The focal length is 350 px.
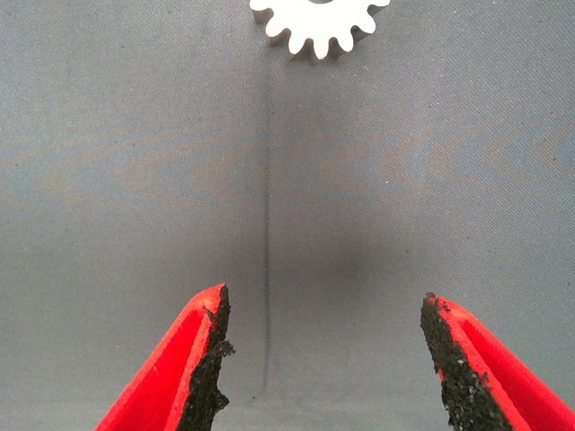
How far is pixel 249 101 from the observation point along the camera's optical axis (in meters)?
0.162

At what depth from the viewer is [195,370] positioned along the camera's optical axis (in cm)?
6.8

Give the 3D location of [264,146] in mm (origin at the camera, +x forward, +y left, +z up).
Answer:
(170, 14, 35)

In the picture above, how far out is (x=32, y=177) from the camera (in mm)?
172

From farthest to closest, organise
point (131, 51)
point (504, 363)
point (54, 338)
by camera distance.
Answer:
point (54, 338)
point (131, 51)
point (504, 363)

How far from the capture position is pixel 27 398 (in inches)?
8.68

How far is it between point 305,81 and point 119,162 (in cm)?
9.8

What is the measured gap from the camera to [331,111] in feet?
0.544

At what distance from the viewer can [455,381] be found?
0.076 metres

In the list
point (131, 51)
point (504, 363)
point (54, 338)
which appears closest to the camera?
point (504, 363)

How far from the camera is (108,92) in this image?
15.9 centimetres

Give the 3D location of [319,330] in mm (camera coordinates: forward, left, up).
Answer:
(210, -16, -66)

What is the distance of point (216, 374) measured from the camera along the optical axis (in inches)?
3.12

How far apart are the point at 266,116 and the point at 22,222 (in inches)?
5.42

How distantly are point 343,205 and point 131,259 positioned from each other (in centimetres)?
11.7

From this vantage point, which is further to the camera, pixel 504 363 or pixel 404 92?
pixel 404 92

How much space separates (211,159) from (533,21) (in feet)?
0.524

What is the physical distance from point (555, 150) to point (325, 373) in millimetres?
181

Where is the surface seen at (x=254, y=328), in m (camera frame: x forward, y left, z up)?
(0.208, 0.023, -0.064)

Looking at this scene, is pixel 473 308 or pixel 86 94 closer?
pixel 86 94

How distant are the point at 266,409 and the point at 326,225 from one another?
0.136 m

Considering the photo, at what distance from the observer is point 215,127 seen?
0.543 feet
